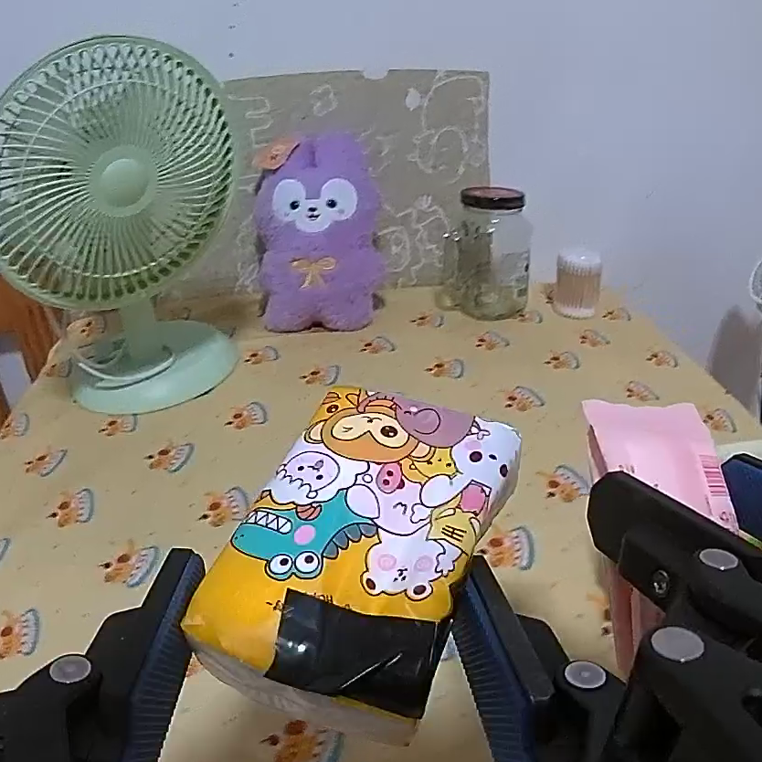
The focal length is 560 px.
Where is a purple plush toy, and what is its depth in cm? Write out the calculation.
Position in the image: (313, 248)
Opposite edges: (258, 237), (376, 229)
Size in pixels = sqrt((376 - 258)^2 + (237 - 229)^2) = 118 px
Actual size: about 12.8 cm
Distance from the camera = focal length * actual size / size in pixels = 560 * 12.8 / 118 = 60.7 cm
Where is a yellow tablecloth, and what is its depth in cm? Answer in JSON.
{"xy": [362, 363], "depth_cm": 53.3}
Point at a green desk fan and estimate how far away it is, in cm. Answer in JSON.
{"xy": [106, 216], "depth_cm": 35.8}
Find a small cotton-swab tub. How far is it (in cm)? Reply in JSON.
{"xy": [578, 280], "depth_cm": 57.5}
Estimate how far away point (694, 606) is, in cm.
6.4
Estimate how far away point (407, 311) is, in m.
0.631
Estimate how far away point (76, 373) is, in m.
0.552
